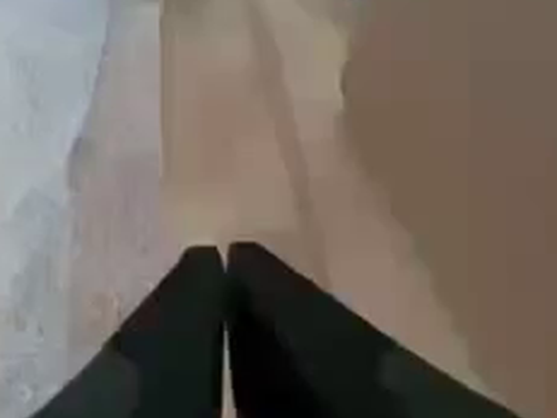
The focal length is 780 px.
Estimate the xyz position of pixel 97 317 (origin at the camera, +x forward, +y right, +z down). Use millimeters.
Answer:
(303, -71, 42)

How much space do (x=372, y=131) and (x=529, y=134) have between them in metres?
0.146

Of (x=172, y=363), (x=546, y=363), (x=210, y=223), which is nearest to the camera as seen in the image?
(x=172, y=363)

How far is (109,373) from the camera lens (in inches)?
2.66

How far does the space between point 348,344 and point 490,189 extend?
9.26 inches

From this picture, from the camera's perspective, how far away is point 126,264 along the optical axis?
0.329m

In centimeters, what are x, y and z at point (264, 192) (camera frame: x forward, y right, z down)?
(38.5, -0.8, -0.9)

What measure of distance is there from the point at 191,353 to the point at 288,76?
1.388 feet

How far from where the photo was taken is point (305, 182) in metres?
0.396

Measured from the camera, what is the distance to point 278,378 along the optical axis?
0.080 meters

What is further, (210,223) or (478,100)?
(210,223)

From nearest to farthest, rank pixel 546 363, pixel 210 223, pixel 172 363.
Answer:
pixel 172 363, pixel 546 363, pixel 210 223

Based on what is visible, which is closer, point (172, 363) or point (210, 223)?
point (172, 363)

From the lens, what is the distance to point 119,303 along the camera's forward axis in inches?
12.23

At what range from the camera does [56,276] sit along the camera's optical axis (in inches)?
12.49

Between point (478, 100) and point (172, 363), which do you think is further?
point (478, 100)

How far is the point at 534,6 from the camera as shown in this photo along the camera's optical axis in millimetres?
271

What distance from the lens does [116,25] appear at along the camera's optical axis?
510 millimetres

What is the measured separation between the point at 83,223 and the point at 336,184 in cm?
12.9

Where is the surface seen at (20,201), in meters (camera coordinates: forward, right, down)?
(0.352, -0.120, -0.003)

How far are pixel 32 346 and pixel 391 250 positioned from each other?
0.537ft

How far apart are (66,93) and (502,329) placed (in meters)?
0.263

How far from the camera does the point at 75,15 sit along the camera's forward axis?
1.696ft
